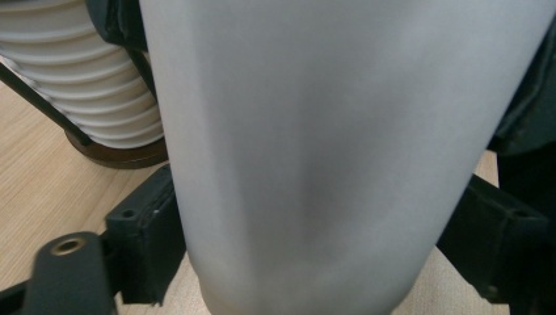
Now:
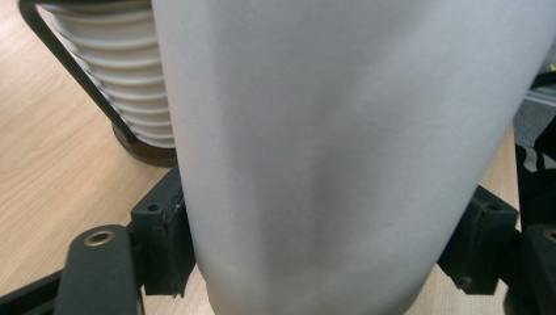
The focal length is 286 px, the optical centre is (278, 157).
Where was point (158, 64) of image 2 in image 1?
[95, 59]
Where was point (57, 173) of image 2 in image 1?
[4, 184]
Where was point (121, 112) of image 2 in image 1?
[66, 113]
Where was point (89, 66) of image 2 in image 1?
[16, 64]
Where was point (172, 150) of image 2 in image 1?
[133, 150]
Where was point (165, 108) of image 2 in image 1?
[115, 107]
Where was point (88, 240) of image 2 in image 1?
on the gripper
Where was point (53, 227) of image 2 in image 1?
[1, 244]
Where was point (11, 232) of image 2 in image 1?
out of view
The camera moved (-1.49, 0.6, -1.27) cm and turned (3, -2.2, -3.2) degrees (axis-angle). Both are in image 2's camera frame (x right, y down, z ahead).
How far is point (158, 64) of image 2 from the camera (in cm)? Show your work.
In image 1: (95, 59)
Lens distortion: small
With the camera's turn undone = (95, 59) rotated by (-3, 2.2, 3.2) degrees = (118, 68)
Parallax in x = 118 - 158 = -40 px
Pixels from centre = 118 - 278 = -160 px
Depth = (focal length · move right - pixels from centre · move ahead) / parallax = (286 · (-1.49) - (-160) · (-1.27)) / (-40) = (-426.14 - 203.2) / (-40) = -629.34 / (-40) = 15.7 cm
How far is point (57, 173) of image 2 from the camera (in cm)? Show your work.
In image 1: (4, 184)
Lens distortion: small
With the camera's turn undone = (4, 184) rotated by (-3, 2.2, 3.2) degrees = (22, 183)
Parallax in x = 22 - 57 = -35 px
Pixels from centre = 22 - 278 = -256 px
Depth = (focal length · move right - pixels from centre · move ahead) / parallax = (286 · (-1.49) - (-256) · (-1.27)) / (-35) = (-426.14 - 325.12) / (-35) = -751.26 / (-35) = 21.5 cm
